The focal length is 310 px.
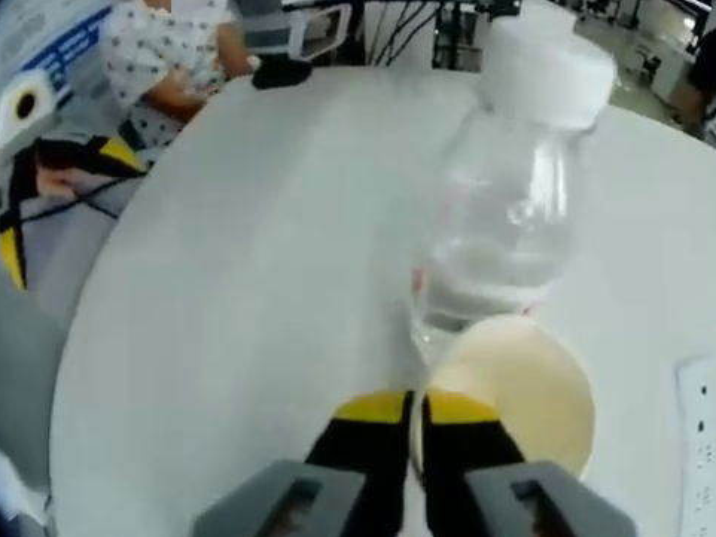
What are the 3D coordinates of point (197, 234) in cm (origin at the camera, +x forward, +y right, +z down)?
(25.8, -14.8, -2.9)

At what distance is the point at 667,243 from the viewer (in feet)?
0.65

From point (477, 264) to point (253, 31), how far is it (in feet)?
5.50

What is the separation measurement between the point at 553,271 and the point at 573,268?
164 millimetres

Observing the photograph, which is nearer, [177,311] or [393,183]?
[177,311]

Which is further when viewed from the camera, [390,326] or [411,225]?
[411,225]

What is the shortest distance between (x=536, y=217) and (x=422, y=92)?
36.1 cm

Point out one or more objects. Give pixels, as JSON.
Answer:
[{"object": "cream paper cup", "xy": [512, 394]}, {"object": "white power strip", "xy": [695, 464]}, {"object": "person", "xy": [167, 39]}, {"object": "clear plastic bottle", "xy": [512, 195]}]

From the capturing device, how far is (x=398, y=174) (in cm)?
27.1

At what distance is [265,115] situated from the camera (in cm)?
35.7

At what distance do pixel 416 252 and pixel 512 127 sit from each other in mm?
167

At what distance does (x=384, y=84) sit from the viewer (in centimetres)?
37.7

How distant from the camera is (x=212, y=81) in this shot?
0.73 metres

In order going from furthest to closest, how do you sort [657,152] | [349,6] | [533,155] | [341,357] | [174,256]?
[349,6] > [657,152] > [174,256] > [341,357] > [533,155]

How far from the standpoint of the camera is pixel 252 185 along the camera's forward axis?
283 millimetres

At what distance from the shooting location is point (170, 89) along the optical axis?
629 millimetres

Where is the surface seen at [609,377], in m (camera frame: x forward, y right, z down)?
(0.154, 0.168, 0.080)

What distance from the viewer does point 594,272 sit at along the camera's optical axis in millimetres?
197
